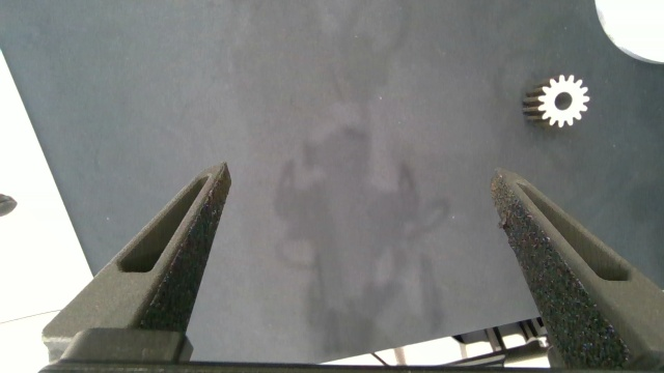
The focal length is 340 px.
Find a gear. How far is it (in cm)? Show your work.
Position in the image: (554, 103)
Edges: (546, 83), (568, 124)
Size in pixels = sqrt((568 - 546)**2 + (124 - 83)**2) = 47 px
Physical size ~ 4.0 cm
Depth = focal length * physical size / size in pixels = 340 * 4.0 / 47 = 28.9 cm
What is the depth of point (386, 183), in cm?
31.8
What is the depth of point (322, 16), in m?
0.293
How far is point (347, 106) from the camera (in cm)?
30.6
